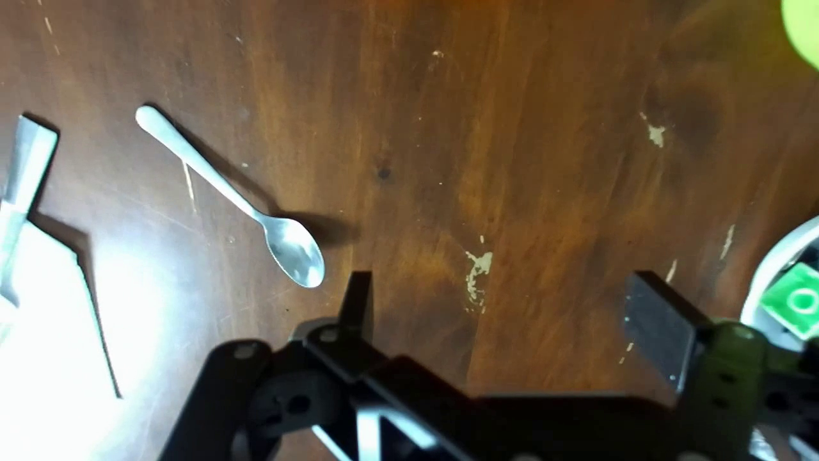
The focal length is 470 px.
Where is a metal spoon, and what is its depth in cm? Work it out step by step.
Pixel: (291, 242)
Endpoints: (153, 107), (322, 278)
Apparent span = sqrt((322 - 153)^2 + (278 - 107)^2) = 240 px
Actual span: about 13.2 cm
Depth = focal length * actual span / apparent span = 470 * 13.2 / 240 = 25.9 cm
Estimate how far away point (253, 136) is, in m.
0.254
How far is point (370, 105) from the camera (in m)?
0.245
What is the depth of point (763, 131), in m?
0.249
